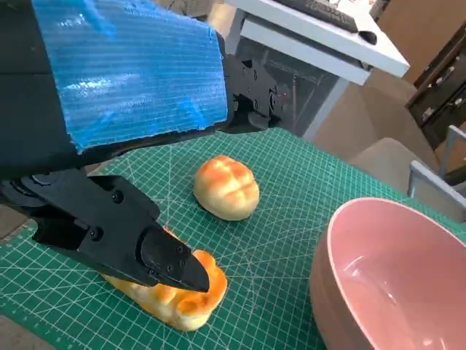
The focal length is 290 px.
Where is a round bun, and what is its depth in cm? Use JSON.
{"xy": [227, 187], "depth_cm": 30.6}
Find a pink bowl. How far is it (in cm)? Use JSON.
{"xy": [397, 281], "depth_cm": 32.4}
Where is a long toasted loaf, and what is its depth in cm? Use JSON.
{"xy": [171, 299], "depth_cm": 21.4}
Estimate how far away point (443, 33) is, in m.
3.201
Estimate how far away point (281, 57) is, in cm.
146.3
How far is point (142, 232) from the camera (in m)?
0.091
